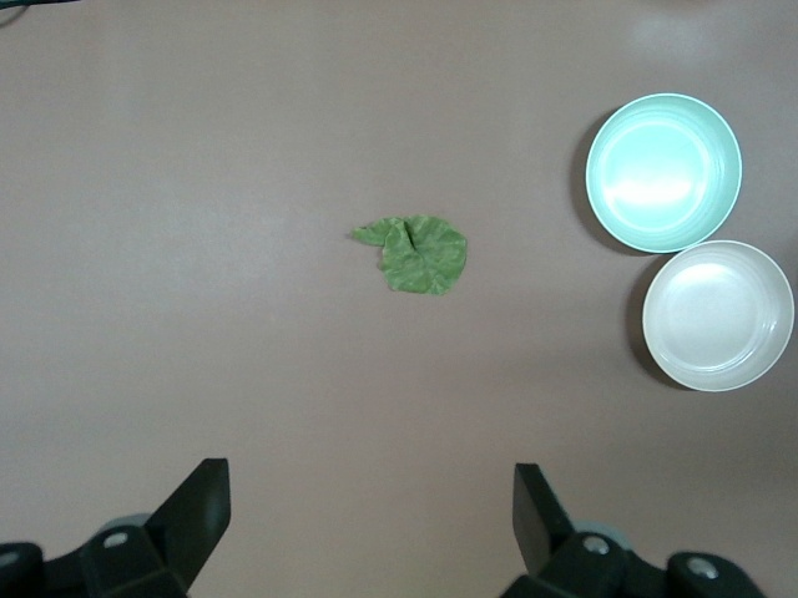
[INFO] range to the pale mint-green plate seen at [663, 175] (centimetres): 63
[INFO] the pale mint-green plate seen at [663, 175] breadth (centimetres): 20
